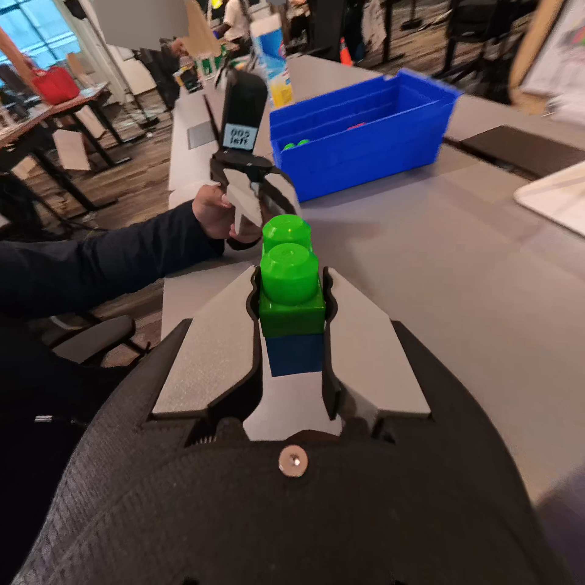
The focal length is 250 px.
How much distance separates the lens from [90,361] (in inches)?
20.12

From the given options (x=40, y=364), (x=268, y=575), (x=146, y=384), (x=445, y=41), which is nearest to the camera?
(x=268, y=575)

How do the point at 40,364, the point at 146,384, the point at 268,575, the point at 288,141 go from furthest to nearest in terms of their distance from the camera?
1. the point at 288,141
2. the point at 40,364
3. the point at 146,384
4. the point at 268,575

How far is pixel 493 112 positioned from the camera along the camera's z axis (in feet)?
1.68

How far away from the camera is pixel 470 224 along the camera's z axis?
0.34m

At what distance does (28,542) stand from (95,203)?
3.42 meters

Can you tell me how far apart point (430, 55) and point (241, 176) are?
461.4 centimetres

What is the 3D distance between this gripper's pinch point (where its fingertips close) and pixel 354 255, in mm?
224

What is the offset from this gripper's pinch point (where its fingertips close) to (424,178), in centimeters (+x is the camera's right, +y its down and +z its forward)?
(23.0, -18.5, 27.6)

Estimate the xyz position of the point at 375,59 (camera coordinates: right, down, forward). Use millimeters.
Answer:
(1253, -3507, 3691)

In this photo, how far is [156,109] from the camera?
15.784 ft

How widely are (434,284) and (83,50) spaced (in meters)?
7.04

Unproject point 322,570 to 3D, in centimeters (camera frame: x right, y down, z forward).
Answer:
(0.5, 4.2, 3.7)

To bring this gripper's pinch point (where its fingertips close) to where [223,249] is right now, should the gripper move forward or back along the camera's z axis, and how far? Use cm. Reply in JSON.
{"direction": "forward", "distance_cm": 27.7}

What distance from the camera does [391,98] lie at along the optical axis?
52.5 centimetres

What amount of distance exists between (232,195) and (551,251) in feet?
1.22

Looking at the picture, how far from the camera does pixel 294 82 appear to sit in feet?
3.38

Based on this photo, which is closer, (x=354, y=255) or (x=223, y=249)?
(x=354, y=255)

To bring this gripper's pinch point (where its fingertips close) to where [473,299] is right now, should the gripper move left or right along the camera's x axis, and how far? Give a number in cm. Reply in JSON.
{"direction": "right", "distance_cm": 20.1}

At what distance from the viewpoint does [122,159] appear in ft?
11.77

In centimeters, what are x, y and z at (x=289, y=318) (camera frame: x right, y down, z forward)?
(-0.1, 1.2, 11.5)

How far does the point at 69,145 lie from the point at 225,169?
13.996 ft

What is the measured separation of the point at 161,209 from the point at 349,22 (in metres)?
3.67

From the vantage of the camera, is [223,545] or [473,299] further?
[473,299]

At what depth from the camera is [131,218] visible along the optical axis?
236.5 cm

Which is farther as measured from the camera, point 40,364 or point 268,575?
point 40,364

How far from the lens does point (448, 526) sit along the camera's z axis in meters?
0.04
